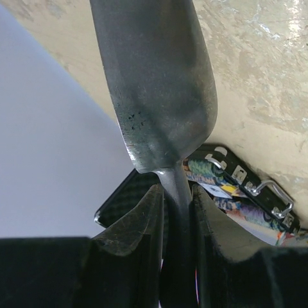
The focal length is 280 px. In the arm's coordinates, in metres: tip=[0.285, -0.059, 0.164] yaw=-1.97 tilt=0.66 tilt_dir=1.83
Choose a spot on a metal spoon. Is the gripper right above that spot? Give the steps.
Metal spoon: pixel (160, 77)
Going straight down, the gripper lands at: (295, 15)
Gap right in the picture ~ -0.022 m
Gap up in the picture ~ 0.066 m (measured in the arm's xy plane; from this camera angle, the point appears below the landing spot)
Picture right, in the arm's axes = (cos(yaw), sin(yaw)) = (cos(-1.97), sin(-1.97)) = (-0.389, -0.921)
Picture up, in the arm's axes = (-sin(yaw), cos(yaw)) = (0.921, -0.389)
Move = gap right * picture right + gap up * picture up = -0.022 * (-0.389, -0.921) + 0.066 * (0.921, -0.389) = (0.069, -0.005) m
Goal = tip + move = (0.285, -0.059) + (0.069, -0.005) = (0.354, -0.064) m
Length of the move = sqrt(0.069**2 + (-0.005)**2) = 0.069 m
Lined up (within 0.02 m)? 0.069 >= 0.02, so no
